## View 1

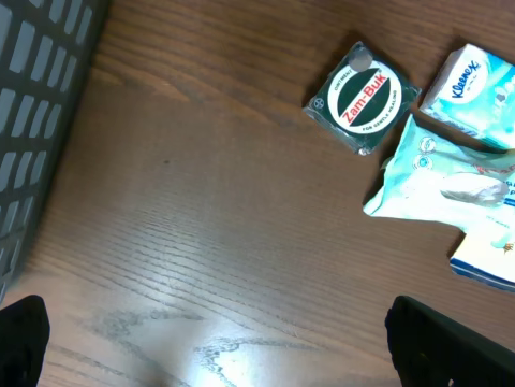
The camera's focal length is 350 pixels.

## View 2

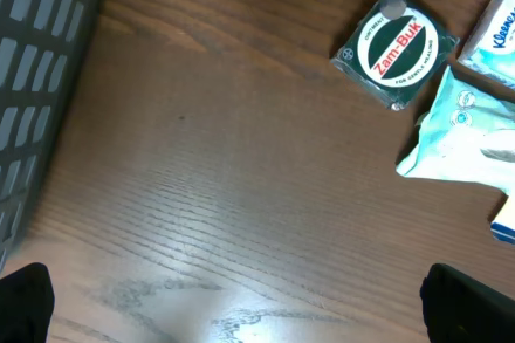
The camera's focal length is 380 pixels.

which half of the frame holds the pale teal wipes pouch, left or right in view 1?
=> Right.
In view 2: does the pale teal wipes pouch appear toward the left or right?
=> Right.
